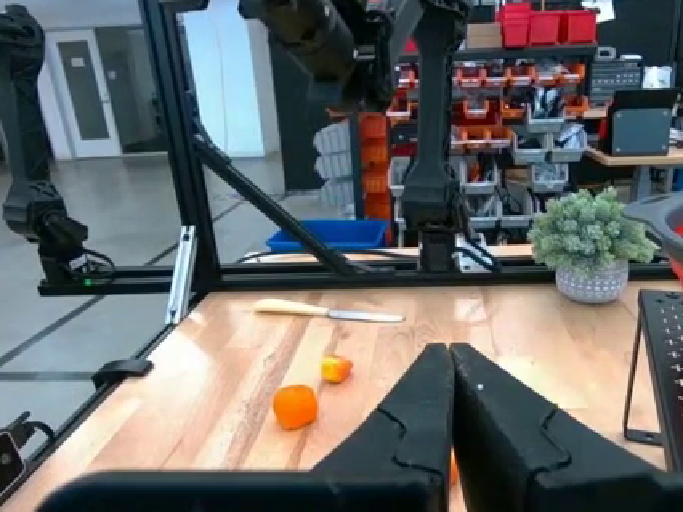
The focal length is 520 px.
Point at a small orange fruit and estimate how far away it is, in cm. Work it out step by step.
Location: (294, 402)
Edges: (273, 407), (316, 407)
Size in pixels = 316 - 273 = 43 px
True size ≈ 4.0 cm
Depth = focal length * true size / size in pixels = 520 * 4.0 / 43 = 48.4 cm
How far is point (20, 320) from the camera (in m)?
2.798
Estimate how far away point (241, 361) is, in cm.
60.4
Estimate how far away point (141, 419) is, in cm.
50.7
